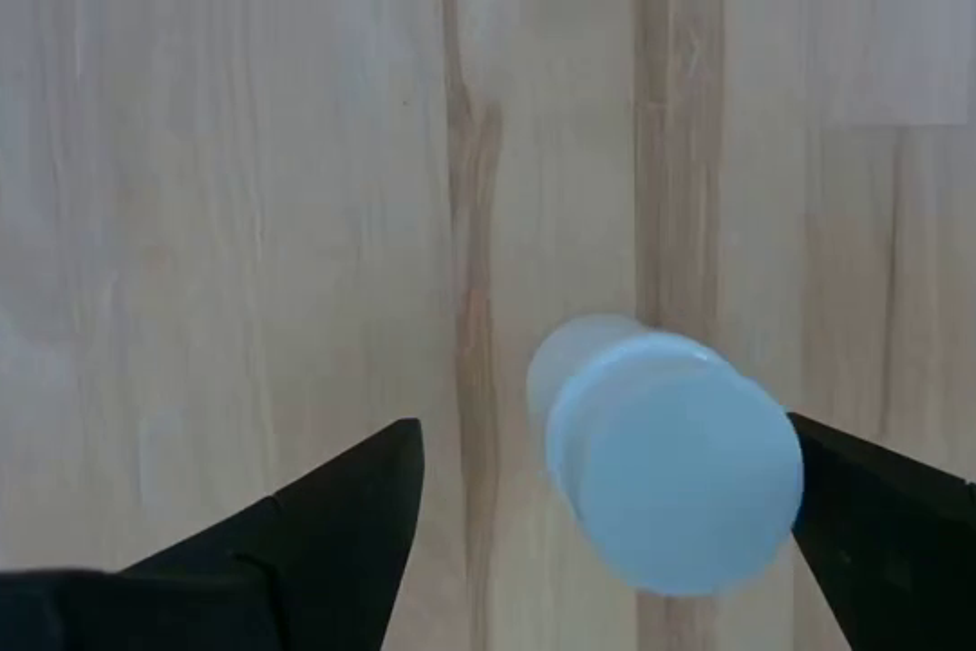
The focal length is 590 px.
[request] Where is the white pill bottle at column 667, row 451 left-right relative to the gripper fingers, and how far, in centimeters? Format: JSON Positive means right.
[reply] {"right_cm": 0.9}
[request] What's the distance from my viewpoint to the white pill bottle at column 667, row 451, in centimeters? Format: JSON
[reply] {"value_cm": 8.8}
